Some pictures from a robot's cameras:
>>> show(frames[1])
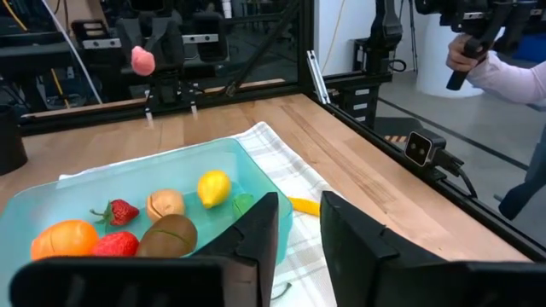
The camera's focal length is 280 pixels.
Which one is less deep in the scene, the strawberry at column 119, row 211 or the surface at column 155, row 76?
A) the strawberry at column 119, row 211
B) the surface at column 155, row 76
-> A
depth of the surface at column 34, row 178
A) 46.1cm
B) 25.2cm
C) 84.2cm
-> A
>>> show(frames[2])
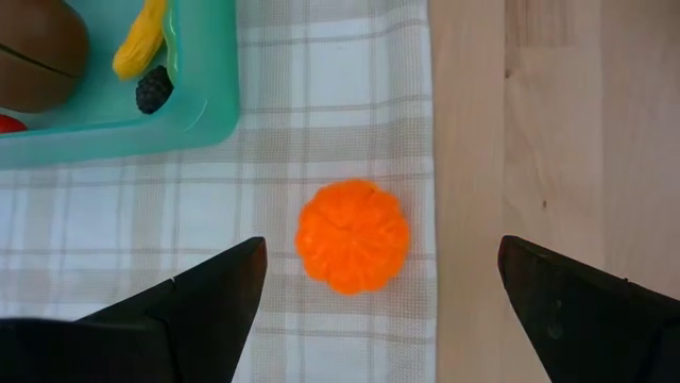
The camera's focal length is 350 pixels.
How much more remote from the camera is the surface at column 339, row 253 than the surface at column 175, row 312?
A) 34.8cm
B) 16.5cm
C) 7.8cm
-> C
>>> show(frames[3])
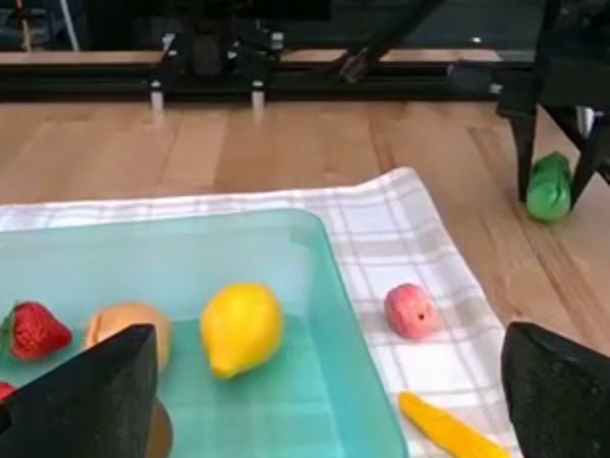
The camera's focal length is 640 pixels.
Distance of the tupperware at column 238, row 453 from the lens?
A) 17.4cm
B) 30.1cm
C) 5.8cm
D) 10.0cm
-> B
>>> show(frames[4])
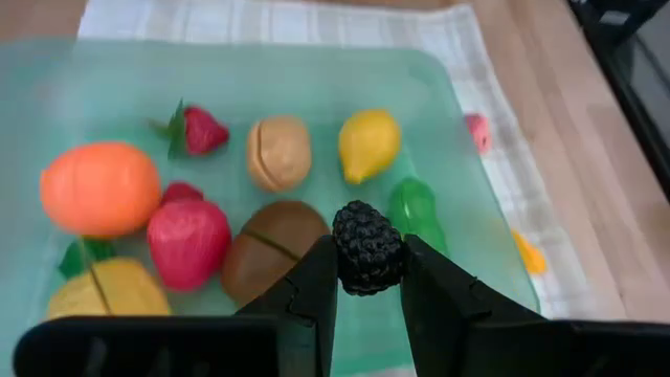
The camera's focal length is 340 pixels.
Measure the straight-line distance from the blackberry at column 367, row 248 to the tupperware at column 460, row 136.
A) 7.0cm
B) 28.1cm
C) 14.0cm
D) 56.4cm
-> C
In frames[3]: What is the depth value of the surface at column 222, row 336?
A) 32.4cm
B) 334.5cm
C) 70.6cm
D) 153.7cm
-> A
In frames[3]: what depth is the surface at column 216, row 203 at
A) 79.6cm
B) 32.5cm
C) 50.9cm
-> C
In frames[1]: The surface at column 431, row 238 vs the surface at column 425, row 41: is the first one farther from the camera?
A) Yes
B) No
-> B
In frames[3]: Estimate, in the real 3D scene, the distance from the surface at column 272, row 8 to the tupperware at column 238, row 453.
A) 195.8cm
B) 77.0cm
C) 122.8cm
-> B
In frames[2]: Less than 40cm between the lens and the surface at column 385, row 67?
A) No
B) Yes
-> B
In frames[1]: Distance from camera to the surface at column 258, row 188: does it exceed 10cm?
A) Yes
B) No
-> A
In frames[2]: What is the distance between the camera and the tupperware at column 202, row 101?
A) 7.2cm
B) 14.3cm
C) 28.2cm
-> B
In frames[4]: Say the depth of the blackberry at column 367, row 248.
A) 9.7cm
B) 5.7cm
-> A
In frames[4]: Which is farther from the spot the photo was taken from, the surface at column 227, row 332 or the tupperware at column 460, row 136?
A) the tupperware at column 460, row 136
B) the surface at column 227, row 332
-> A
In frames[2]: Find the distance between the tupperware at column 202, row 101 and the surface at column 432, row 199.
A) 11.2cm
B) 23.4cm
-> A
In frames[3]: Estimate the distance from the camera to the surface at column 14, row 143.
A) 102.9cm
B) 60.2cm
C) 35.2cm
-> B
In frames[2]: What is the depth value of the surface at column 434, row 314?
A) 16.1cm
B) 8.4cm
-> A
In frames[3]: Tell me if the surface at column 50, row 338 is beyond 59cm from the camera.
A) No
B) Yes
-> A
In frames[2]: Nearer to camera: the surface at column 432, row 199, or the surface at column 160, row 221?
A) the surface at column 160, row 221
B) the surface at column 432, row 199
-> B
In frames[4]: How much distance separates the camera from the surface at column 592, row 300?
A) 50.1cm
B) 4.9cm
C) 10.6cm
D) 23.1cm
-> D
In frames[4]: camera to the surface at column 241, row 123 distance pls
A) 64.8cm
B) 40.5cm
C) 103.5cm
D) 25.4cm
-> D
